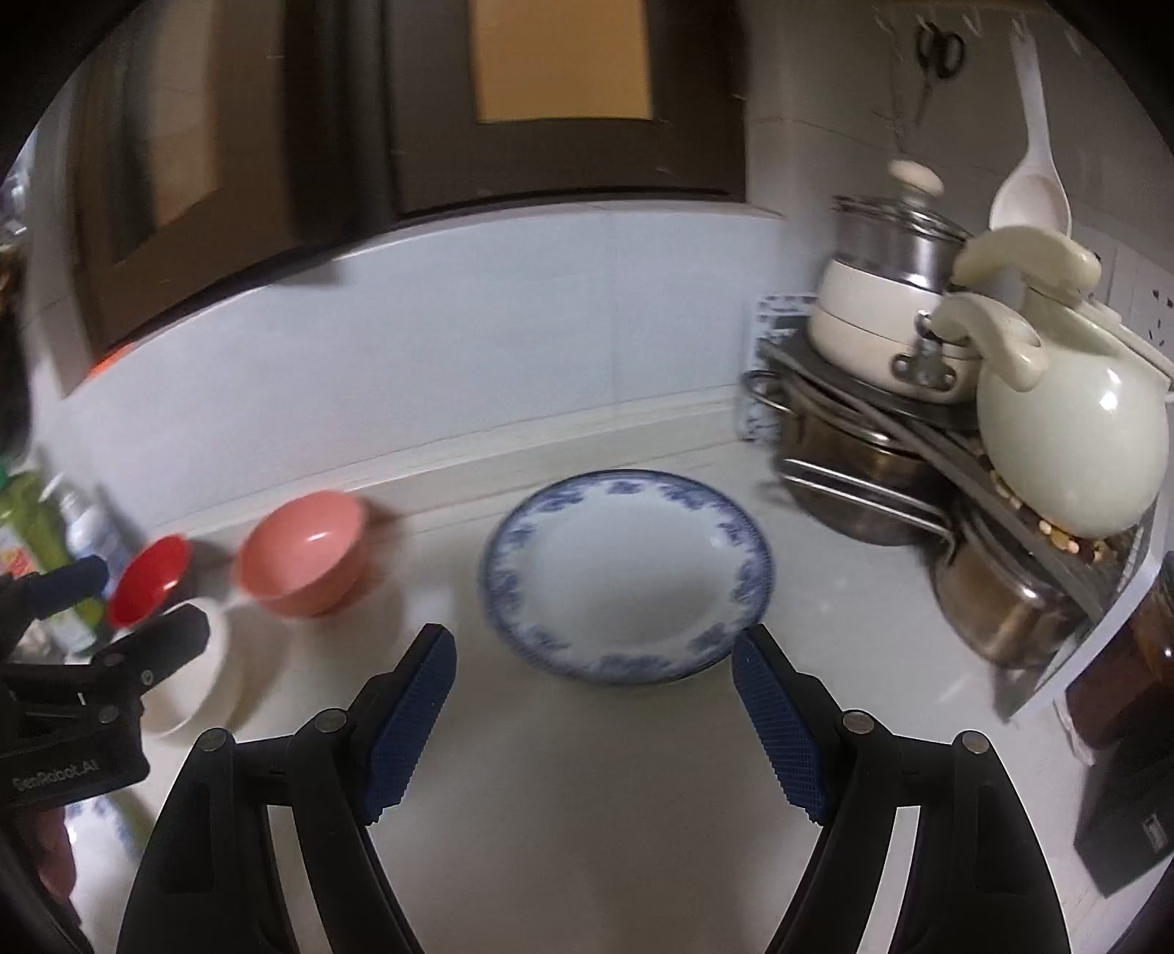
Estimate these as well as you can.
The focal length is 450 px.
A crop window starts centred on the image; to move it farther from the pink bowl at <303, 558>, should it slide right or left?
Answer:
Right.
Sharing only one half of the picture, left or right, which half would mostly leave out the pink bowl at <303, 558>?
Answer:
Right.
